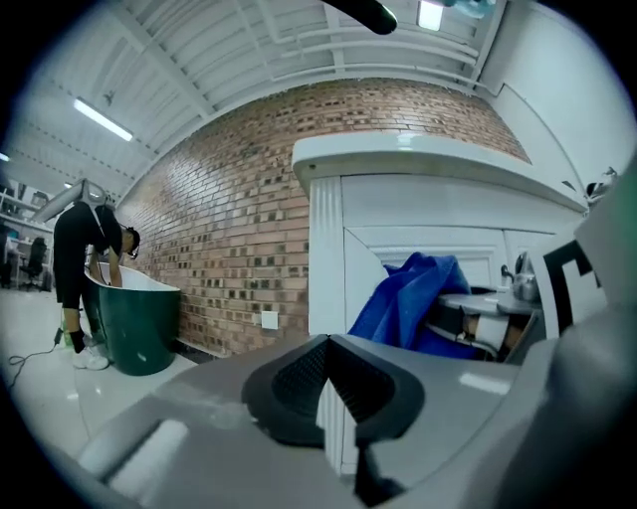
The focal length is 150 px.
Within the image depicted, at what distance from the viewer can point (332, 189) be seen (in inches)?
8.64

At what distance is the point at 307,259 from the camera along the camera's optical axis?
2.272 ft

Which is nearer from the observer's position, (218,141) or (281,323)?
(281,323)

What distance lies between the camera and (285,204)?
758mm

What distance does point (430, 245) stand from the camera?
7.18 inches

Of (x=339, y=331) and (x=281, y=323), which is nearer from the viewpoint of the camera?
(x=339, y=331)

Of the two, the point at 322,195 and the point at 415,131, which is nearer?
the point at 322,195

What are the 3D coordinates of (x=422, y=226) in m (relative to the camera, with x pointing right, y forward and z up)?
(0.143, 0.188, 0.048)

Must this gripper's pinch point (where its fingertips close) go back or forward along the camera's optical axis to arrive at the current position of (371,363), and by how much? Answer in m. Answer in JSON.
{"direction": "back", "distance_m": 0.045}

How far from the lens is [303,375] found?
72 mm

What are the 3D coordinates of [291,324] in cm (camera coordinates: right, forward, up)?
(-14.5, 66.8, -30.8)

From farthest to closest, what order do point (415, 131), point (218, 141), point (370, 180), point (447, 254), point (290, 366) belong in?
1. point (218, 141)
2. point (415, 131)
3. point (370, 180)
4. point (447, 254)
5. point (290, 366)

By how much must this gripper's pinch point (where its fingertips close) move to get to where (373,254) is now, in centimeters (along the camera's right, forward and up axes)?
(6.2, 8.6, 6.0)

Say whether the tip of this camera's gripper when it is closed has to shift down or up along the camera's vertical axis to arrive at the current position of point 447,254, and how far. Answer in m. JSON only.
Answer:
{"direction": "up", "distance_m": 0.060}

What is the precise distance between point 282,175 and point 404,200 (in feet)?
2.629

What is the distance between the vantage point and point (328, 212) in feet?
0.706

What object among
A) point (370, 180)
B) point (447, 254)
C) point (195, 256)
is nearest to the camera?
point (447, 254)

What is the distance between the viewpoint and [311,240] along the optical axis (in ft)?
0.700

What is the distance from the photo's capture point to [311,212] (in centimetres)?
22.1

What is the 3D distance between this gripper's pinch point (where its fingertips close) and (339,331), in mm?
89

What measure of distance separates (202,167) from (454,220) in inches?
67.25

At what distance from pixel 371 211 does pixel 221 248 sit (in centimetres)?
91.7

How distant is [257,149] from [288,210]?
2.012ft

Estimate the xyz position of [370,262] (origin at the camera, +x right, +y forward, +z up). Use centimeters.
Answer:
(6.5, 19.5, -0.5)

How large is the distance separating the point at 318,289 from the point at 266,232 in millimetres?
657

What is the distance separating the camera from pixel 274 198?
0.779 metres

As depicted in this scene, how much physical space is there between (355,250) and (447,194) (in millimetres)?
177
